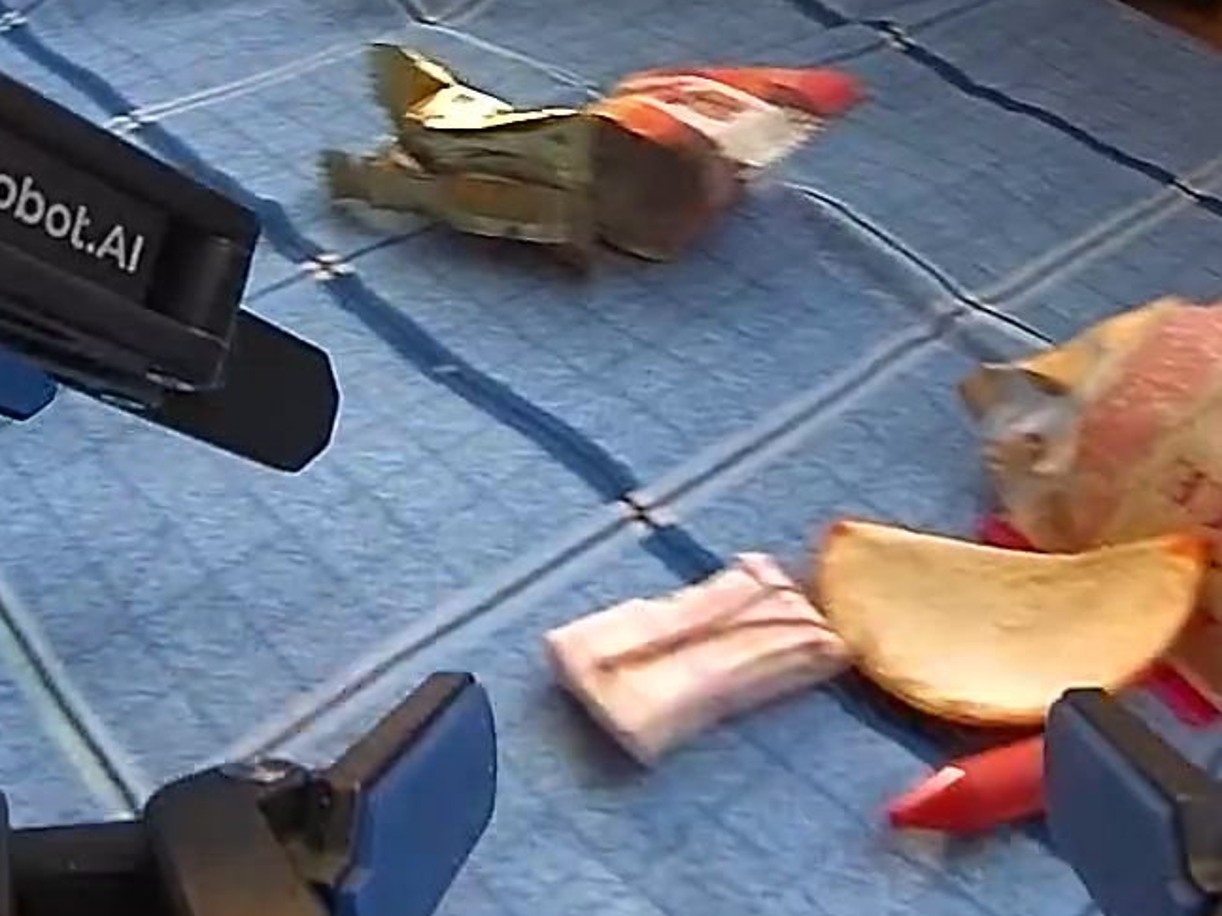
<question>Reading the picture like a line of English text, which of the red scrap seen at (969,784) or the small pink-white packet seen at (694,654) would you reach first?</question>
<answer>The small pink-white packet</answer>
<question>Should a centred tool travel towards or away from the left side of the frame to grab the red scrap seen at (969,784)?</question>
<answer>Away from</answer>
<question>Should a rope on the pink snack bag seen at (1217,407) be pulled leftwards to centre it in the frame?</question>
<answer>Yes</answer>
<question>Which way should the pink snack bag seen at (1217,407) slide to reach the farther side edge of the photo, right or left?</question>
<answer>Left</answer>
